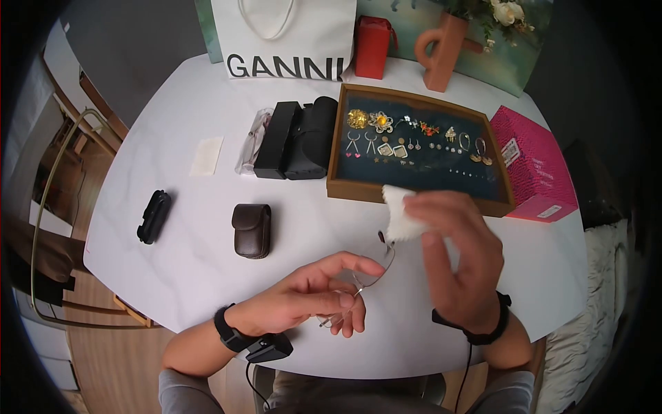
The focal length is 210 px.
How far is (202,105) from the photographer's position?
0.468 meters

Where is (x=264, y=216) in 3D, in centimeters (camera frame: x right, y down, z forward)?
(-8.6, 1.7, 29.3)

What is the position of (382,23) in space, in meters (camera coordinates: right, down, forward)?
(0.146, -0.458, 0.376)

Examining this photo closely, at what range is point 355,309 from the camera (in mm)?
189

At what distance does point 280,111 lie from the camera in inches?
15.22

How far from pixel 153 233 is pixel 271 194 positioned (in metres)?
0.262

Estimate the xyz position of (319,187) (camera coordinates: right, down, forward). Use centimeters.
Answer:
(-1.1, -2.8, 35.6)

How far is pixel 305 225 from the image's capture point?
32.8 cm

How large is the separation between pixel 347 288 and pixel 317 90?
43.6 cm

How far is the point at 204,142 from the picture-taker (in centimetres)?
40.0

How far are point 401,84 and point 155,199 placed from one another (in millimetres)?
647

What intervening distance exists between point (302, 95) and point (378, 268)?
1.342 ft

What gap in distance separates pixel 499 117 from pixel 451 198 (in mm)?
377

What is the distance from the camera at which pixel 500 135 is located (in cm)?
32.0

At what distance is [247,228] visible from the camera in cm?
28.4

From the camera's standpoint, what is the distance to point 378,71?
1.504 feet

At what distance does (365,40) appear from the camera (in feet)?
1.283
